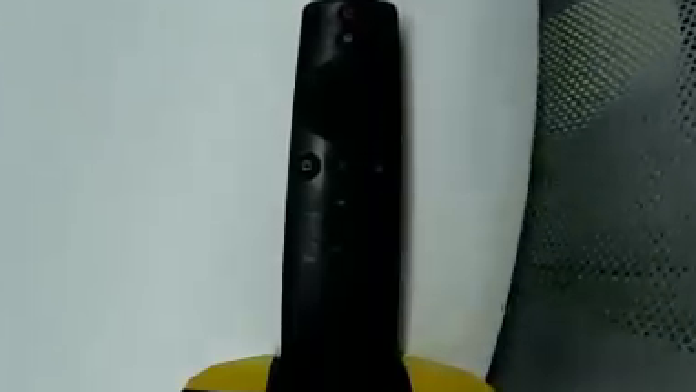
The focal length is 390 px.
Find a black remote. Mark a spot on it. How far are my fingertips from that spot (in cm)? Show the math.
Where the fingertips would meet: pixel (335, 310), depth ≈ 12.4 cm
Black remote: pixel (337, 371), depth ≈ 10.2 cm
Ahead = object depth - fingertip depth = 10.2 - 12.4 = -2.2 cm
Right of the fingertips ≈ 0.1 cm
Down from the fingertips ≈ 1.1 cm
Distance = √(ahead² + right² + down²) = √((-2.2)² + 0.1² + 1.1²) = 2.5 cm
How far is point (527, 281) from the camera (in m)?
0.131
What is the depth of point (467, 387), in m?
0.084
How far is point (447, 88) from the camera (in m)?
0.148
